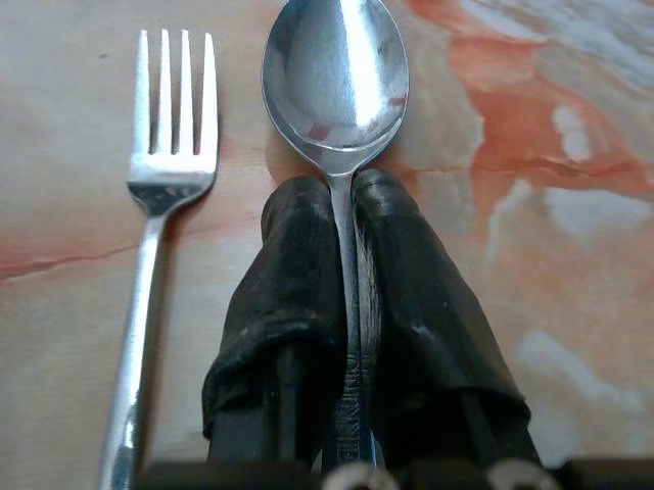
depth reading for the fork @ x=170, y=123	11.7 centimetres
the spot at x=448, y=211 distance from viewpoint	11.6 centimetres
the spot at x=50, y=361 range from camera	8.7 centimetres
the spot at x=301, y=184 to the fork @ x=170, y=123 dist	4.5 centimetres
